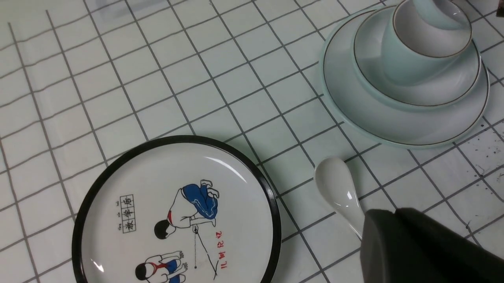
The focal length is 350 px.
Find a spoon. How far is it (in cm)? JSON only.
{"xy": [333, 176], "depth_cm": 35.0}
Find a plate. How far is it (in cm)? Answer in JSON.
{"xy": [177, 221], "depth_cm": 34.3}
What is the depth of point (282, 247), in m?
0.339
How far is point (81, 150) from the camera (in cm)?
37.8
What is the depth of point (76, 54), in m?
0.424
